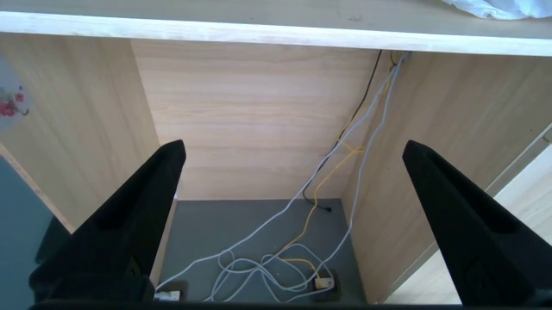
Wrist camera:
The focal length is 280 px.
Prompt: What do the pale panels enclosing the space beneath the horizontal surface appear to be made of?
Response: Wood or wood-effect board

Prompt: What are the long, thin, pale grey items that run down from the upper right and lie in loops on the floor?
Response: Cables

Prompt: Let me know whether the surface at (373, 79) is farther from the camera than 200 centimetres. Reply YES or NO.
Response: NO.

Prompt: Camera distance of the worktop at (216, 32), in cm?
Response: It's 28.0 centimetres away.

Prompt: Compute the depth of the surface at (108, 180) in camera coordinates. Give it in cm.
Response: I'd estimate 67.3 centimetres.

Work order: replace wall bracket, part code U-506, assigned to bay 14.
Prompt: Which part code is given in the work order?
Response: U-506

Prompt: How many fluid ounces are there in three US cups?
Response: There are 24 US fluid ounces in three US cups.

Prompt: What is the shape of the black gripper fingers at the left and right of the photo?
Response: They are angular and wedge-like, narrowing towards their upper ends.

